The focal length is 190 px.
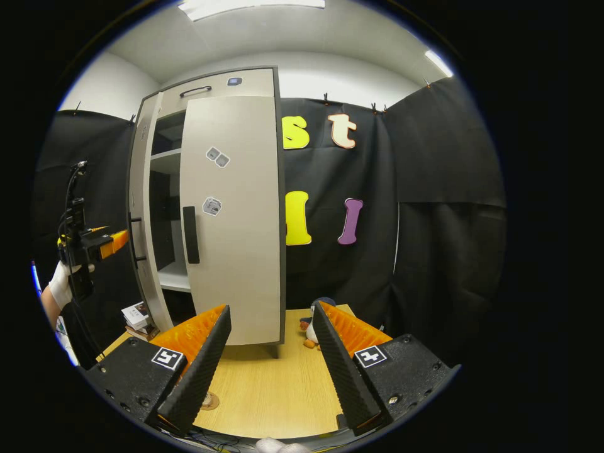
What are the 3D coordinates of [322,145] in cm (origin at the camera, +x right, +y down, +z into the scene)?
(13.6, -52.2, 97.8)

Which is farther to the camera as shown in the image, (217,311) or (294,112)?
(294,112)

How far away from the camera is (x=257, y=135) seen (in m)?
0.431

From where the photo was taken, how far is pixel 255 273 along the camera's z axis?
1.541ft

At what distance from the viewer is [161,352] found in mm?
48

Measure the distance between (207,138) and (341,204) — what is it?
78.8 centimetres

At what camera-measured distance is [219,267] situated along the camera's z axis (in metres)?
0.450

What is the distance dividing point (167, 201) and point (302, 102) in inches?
39.58

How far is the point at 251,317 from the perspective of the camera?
1.577 ft

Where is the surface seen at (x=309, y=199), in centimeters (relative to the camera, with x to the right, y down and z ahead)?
(4.5, -16.5, 100.7)

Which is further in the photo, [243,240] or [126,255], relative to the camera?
[126,255]

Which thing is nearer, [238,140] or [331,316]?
[331,316]

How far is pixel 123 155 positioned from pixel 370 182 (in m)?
1.578

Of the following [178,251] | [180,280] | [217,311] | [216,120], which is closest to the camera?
[217,311]

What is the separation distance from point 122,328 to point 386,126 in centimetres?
228.4

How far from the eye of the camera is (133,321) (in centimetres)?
41.7

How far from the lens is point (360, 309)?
44.90 inches

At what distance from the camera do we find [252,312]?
479mm

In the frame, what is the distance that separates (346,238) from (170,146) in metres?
1.058

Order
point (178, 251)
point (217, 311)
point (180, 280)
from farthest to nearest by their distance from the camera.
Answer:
point (178, 251) > point (180, 280) > point (217, 311)

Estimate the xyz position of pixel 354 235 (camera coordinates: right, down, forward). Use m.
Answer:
(0.306, 0.054, 1.070)

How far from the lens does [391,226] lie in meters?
1.072

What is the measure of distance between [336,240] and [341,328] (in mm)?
973
